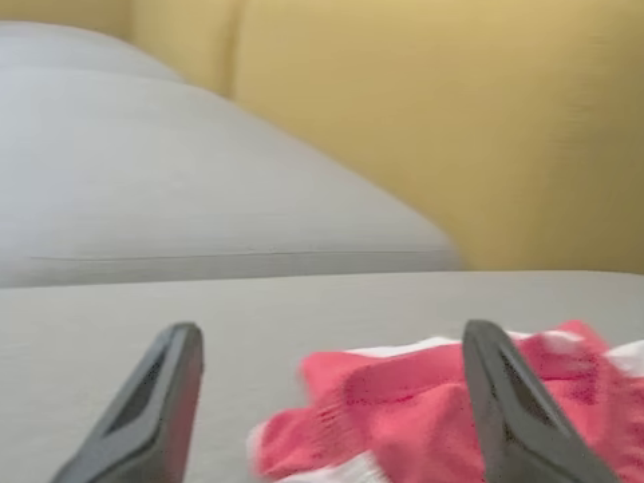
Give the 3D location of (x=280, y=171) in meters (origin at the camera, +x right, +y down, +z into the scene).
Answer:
(-0.055, -0.091, 0.875)

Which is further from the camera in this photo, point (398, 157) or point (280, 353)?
point (398, 157)

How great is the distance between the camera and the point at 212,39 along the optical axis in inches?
70.00

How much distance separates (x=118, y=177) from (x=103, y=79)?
0.715 m

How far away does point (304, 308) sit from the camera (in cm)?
44.6

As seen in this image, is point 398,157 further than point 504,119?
Yes

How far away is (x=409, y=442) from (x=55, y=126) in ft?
2.695

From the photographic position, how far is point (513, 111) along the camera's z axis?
810 millimetres

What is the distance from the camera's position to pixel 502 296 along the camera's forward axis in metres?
0.532

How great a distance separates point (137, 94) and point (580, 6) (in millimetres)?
821

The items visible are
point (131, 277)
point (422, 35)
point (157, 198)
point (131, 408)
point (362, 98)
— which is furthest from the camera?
point (362, 98)

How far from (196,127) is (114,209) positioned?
1.387ft

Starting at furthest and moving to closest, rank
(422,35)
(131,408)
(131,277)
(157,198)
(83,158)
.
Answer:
(422,35) → (83,158) → (157,198) → (131,277) → (131,408)

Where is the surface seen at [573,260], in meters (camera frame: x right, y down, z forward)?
(0.311, 0.023, 0.805)

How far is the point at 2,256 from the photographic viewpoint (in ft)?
1.922

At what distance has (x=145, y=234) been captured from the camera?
0.634m

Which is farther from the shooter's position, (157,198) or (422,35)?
(422,35)

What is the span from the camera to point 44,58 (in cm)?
160.4

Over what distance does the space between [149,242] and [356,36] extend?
2.206ft

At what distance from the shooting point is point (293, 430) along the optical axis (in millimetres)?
251

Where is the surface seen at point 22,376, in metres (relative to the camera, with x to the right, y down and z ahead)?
(-0.147, 0.066, 0.316)

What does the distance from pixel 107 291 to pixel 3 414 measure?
0.158 meters

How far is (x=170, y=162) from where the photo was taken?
0.803 meters
